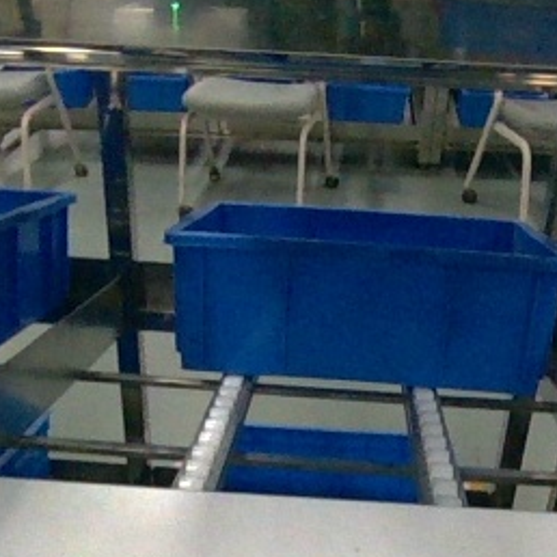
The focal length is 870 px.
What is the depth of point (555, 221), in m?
1.208
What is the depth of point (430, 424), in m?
0.930
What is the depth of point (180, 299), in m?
1.024
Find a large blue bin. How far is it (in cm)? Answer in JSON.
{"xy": [286, 292], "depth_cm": 100.3}
